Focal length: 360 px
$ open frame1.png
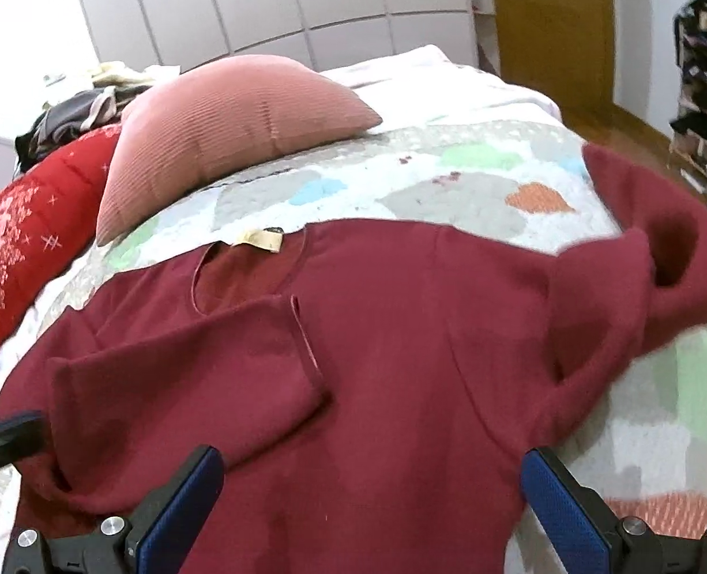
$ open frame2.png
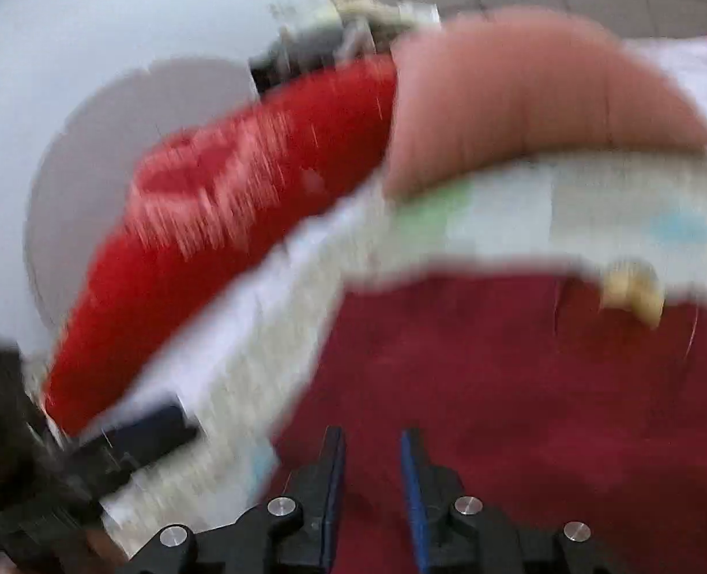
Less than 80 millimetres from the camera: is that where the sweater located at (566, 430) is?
no

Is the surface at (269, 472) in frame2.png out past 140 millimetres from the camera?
yes

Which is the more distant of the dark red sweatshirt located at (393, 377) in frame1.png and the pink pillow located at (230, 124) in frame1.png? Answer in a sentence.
The pink pillow is further.

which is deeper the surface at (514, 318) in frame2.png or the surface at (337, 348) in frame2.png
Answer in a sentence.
It would be the surface at (337, 348) in frame2.png.

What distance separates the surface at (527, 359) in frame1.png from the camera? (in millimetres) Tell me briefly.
Around 158 millimetres.

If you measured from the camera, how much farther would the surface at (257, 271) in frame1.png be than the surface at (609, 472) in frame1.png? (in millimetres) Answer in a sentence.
My estimate is 158 millimetres.

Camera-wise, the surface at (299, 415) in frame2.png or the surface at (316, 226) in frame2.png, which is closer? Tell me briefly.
The surface at (299, 415) in frame2.png, I think.

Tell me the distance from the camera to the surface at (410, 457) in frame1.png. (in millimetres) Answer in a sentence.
Its depth is about 130 millimetres.

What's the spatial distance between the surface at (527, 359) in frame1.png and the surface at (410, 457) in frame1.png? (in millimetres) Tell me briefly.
77 millimetres or so.

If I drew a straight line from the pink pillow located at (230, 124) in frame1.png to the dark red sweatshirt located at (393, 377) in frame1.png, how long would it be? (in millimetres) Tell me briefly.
approx 393 millimetres

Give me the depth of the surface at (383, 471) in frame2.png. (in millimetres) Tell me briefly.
About 175 millimetres.

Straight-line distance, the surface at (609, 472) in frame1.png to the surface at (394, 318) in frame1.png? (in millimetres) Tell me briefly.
Around 139 millimetres.

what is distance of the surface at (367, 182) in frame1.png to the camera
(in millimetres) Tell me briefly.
Estimated at 352 millimetres.

